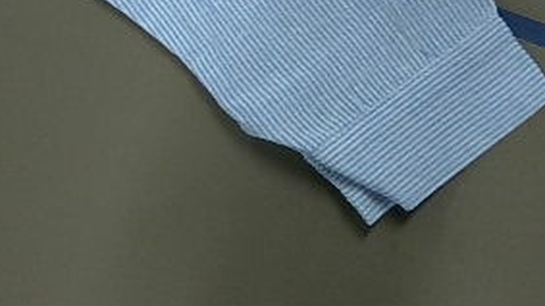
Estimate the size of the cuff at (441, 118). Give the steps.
Physical size ≈ 10.0 cm
Edges: (344, 192), (527, 55)
Size in the image = √((527 - 344)² + (192 - 55)²) = 229 px
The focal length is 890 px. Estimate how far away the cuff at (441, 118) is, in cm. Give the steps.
Depth = focal length · physical size / size in the image = 890 · 10.0 / 229 = 38.9 cm
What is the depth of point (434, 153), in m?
0.384
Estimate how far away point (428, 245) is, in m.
0.381
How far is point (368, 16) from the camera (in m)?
0.402
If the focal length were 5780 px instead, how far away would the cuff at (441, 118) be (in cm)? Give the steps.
Depth = focal length · physical size / size in the image = 5780 · 10.0 / 229 = 252.4 cm
